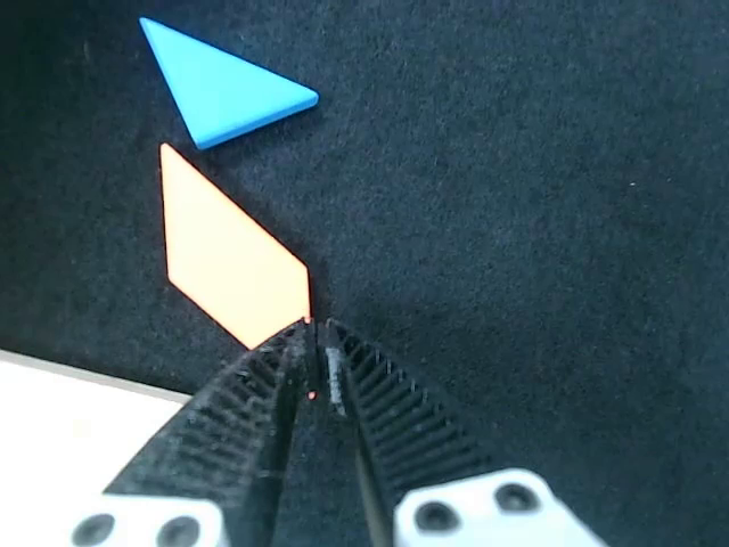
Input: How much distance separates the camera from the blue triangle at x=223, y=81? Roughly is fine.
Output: Around 0.14 m.
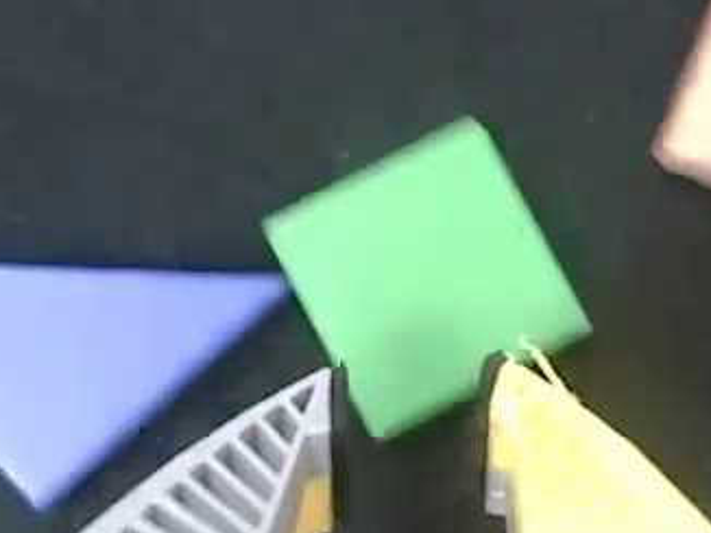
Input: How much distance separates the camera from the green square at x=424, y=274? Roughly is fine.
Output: Around 0.14 m.
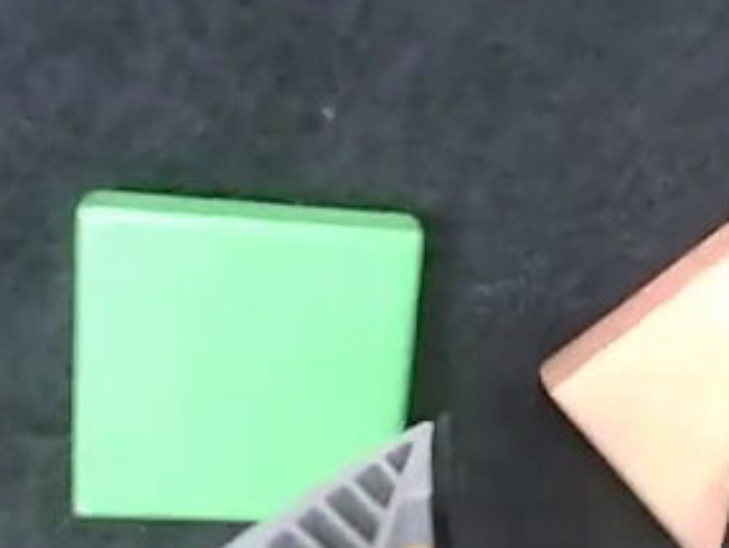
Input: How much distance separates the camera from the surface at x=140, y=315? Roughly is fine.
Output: Around 0.13 m.
